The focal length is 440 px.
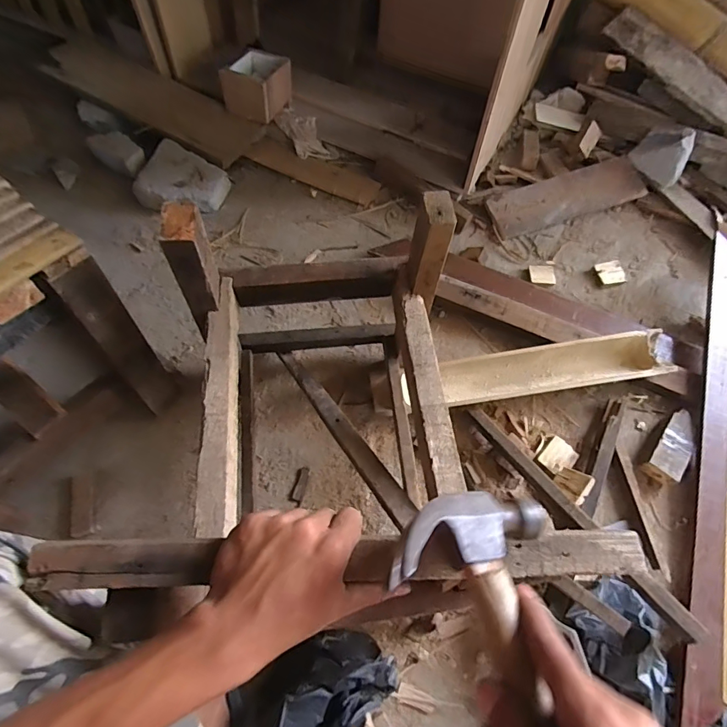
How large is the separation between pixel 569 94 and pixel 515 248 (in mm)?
583

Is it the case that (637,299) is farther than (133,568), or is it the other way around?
(637,299)

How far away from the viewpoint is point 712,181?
1.112 meters

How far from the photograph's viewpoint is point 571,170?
1.143 metres

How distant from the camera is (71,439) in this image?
29.02 inches

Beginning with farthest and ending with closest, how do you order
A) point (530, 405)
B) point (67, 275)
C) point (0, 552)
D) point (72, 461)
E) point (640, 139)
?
point (640, 139) → point (530, 405) → point (72, 461) → point (67, 275) → point (0, 552)

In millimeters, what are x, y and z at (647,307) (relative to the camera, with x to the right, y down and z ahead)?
(660, -130, 1014)

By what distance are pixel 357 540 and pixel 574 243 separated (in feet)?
3.380

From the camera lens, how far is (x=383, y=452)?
841 millimetres

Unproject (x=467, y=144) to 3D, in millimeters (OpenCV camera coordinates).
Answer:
(279, -587, 1169)

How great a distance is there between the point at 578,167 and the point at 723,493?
85.4 centimetres

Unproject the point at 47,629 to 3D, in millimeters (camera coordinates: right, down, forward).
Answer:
(-229, 193, 316)

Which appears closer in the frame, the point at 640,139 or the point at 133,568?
the point at 133,568

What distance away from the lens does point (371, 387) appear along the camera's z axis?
2.884ft

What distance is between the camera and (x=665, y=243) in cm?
109.3

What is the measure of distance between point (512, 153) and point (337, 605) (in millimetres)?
1273

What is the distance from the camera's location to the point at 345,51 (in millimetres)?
1258

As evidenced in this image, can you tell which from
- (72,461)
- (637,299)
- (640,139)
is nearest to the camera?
(72,461)

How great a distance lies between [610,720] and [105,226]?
1.260m

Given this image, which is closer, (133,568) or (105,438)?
(133,568)

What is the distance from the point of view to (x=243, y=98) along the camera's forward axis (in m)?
1.179

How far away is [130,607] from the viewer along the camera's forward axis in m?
0.341

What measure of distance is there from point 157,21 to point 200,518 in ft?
4.572
